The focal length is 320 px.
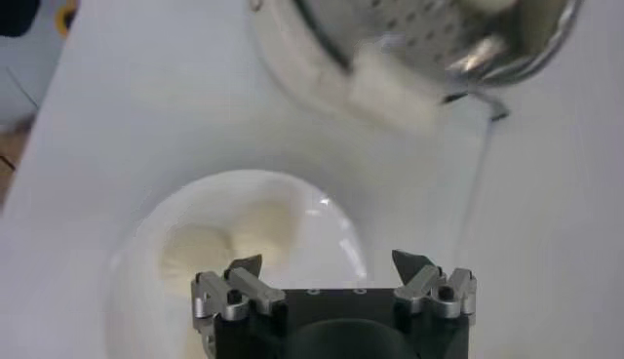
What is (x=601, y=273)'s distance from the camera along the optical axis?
0.388 meters

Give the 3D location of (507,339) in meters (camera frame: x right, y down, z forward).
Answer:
(0.257, 0.206, 0.424)

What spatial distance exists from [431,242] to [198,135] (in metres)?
0.380

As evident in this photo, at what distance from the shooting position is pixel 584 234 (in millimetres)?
415

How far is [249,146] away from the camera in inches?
15.68

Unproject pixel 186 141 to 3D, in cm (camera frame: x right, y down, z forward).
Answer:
(-14.8, -5.0, 37.1)

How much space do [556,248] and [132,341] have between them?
1.742 feet

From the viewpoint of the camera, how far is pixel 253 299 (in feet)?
0.511

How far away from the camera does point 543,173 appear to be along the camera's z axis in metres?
0.473

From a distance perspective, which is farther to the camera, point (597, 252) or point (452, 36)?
point (597, 252)

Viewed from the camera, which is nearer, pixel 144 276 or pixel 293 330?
pixel 293 330

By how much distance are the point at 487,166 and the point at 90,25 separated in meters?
0.581

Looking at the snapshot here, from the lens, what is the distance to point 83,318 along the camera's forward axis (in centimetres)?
33.8

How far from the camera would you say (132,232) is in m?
0.352

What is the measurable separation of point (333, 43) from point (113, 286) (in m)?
0.323

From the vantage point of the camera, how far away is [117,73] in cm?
34.3

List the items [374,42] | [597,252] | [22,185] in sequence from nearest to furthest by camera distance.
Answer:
[374,42], [22,185], [597,252]

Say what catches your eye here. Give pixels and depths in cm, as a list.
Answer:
- plate [146,244]: 34.3 cm
